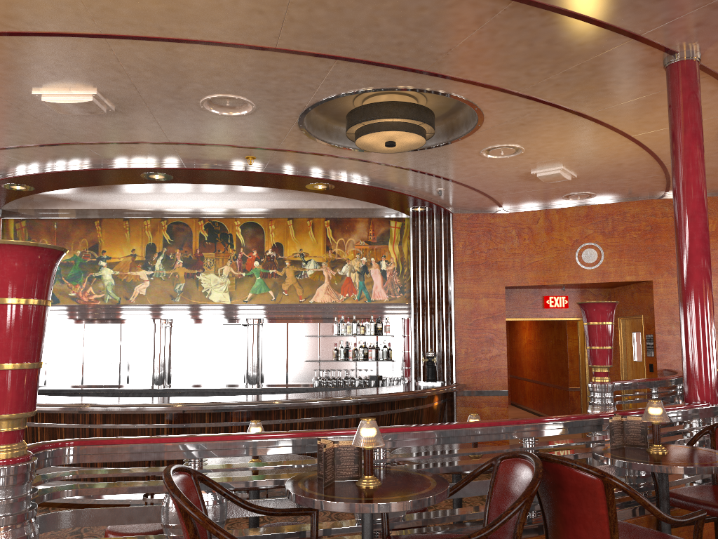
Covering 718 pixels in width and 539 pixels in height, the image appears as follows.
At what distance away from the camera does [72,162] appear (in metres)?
6.75

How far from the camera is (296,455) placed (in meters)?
3.87

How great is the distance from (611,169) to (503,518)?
588 cm

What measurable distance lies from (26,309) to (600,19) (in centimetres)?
351

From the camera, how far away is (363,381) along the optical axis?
9248 mm

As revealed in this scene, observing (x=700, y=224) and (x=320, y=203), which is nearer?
(x=700, y=224)

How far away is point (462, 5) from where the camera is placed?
142 inches

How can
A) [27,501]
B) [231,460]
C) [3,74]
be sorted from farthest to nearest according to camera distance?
[3,74], [231,460], [27,501]

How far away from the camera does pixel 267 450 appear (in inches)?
106

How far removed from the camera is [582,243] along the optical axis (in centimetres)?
881

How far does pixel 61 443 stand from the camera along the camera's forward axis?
2.51 metres

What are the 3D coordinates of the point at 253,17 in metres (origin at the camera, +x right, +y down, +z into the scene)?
(-0.64, -1.56, 3.74)

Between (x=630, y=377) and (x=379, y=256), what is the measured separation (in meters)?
4.14

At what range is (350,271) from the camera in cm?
954

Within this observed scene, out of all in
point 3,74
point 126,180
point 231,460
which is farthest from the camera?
point 126,180

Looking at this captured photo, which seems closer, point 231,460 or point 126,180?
point 231,460

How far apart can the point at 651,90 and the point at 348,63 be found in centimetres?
242

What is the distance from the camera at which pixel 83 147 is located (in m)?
6.22

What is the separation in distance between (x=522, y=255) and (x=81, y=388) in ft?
22.3

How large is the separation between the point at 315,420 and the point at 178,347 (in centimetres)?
361

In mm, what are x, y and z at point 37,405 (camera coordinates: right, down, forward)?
(-3287, 1299, 6357)

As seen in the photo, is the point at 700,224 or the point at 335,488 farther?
the point at 700,224

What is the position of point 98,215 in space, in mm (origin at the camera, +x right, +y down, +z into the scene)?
(-3986, -964, 9513)
